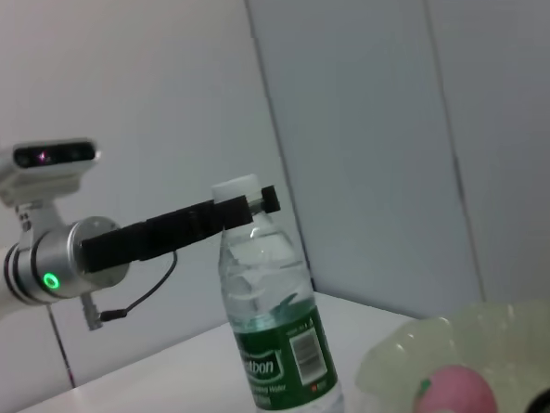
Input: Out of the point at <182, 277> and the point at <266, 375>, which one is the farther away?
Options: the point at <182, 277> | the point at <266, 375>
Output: the point at <182, 277>
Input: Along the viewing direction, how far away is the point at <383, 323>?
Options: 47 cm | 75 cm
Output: 75 cm
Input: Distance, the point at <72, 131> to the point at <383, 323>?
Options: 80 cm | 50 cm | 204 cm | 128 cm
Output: 50 cm
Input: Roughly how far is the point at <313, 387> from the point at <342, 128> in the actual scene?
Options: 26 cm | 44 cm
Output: 44 cm
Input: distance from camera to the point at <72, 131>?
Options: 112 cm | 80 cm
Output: 80 cm
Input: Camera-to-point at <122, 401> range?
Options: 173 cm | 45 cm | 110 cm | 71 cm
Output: 71 cm
